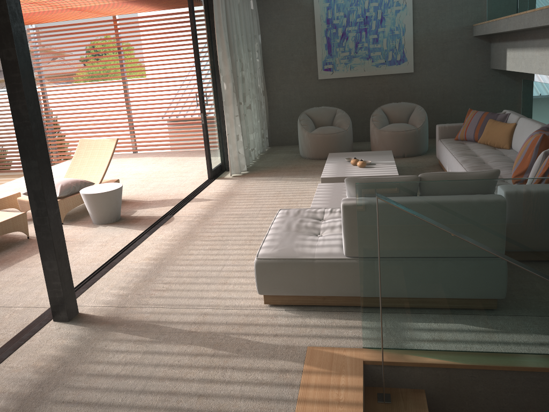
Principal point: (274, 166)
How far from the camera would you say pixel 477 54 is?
8316 mm

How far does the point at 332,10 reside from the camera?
856 cm

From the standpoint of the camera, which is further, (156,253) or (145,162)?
(145,162)

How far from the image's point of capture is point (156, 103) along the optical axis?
966 centimetres

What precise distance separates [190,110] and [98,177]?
373cm

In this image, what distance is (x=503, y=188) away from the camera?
7.80ft

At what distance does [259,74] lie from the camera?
8777 millimetres

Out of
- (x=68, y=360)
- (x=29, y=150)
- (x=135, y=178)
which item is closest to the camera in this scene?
(x=68, y=360)

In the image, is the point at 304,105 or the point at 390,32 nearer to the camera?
the point at 390,32

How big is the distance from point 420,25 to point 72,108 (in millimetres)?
13681

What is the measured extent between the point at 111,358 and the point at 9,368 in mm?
604

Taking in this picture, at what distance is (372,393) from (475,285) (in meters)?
0.82

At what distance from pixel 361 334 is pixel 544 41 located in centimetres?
479

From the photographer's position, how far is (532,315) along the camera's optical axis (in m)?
2.50

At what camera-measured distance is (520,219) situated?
240cm

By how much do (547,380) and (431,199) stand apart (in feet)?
3.64

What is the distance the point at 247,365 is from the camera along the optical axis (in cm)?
266

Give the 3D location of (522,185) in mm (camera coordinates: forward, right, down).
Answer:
(2356, 1236, 95)

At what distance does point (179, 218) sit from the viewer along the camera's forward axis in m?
5.36

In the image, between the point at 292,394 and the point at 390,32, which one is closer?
the point at 292,394

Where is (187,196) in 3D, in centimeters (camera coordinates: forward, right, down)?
(624, -115, 40)

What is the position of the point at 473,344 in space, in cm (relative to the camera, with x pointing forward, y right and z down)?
(259, 109, 97)

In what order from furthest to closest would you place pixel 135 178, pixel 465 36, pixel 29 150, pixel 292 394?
1. pixel 465 36
2. pixel 135 178
3. pixel 29 150
4. pixel 292 394
